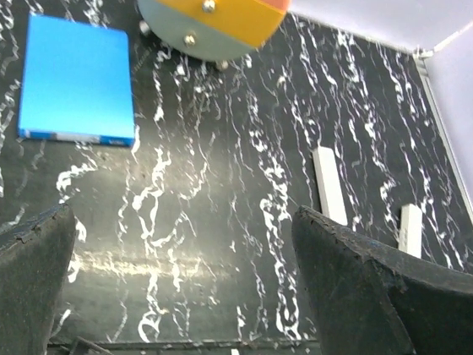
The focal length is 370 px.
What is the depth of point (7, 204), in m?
0.47
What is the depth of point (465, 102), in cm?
91.4
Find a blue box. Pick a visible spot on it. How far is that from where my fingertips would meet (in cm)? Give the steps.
Where the fingertips would meet: pixel (182, 212), depth ≈ 14.9 cm
Blue box: pixel (77, 93), depth ≈ 54.8 cm
Forward = object depth - fingertip depth = 54.8 - 14.9 = 39.9 cm
Right of the fingertips ≈ -16.5 cm
Down from the fingertips ≈ -13.2 cm
Distance = √(forward² + right² + down²) = √(39.9² + (-16.5)² + (-13.2)²) = 45.1 cm
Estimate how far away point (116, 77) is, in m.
0.59
